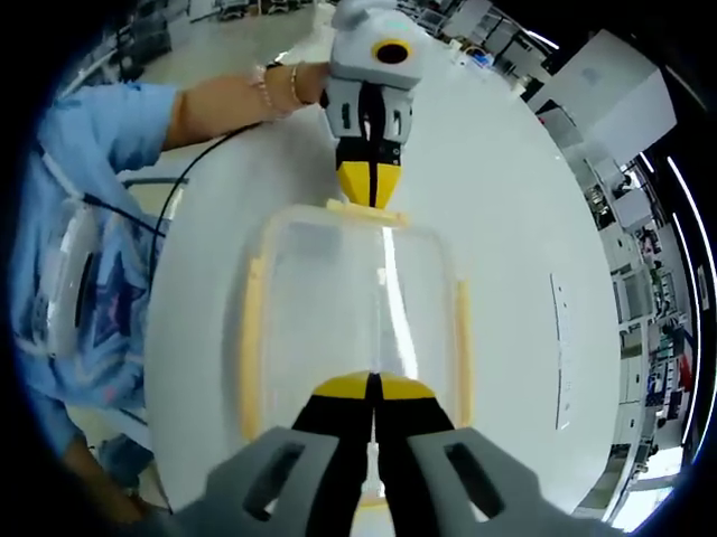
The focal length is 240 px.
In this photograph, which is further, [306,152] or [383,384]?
[306,152]

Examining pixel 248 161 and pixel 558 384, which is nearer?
pixel 248 161

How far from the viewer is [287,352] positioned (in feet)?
0.59

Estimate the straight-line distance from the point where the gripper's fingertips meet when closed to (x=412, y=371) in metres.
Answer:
0.10

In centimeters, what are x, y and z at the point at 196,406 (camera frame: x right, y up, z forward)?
(-15.2, -11.8, 13.6)

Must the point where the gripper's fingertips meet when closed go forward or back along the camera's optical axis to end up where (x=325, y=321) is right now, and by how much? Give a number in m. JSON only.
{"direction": "forward", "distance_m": 0.073}

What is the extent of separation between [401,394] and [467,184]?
34.3 cm

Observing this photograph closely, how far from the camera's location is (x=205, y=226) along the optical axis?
0.621 feet

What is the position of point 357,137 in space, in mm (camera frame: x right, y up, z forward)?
(-11, 103, 160)

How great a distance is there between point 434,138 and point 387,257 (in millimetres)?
262

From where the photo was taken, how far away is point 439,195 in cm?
30.3

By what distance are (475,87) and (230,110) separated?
85.5cm

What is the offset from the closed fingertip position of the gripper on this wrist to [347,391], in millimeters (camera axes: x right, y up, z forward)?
(-21, 6, -41)

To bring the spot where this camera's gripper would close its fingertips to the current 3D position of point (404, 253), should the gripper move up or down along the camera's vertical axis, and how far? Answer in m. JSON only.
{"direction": "up", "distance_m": 0.074}

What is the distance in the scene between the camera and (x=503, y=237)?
324mm

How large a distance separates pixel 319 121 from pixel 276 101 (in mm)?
94

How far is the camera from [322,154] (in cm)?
26.2

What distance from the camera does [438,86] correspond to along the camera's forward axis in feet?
1.57

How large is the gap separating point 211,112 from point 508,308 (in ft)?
1.48

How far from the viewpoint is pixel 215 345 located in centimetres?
16.2

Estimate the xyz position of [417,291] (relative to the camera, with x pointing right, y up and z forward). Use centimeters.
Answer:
(4.7, -2.1, 24.0)

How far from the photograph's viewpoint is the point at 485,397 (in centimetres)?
22.6

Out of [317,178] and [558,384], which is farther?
[558,384]

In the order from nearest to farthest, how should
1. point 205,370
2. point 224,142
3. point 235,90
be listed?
1. point 205,370
2. point 235,90
3. point 224,142

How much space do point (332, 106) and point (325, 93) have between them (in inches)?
0.70

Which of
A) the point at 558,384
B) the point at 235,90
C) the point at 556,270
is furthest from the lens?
the point at 556,270

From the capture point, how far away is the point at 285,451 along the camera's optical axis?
1.88 inches
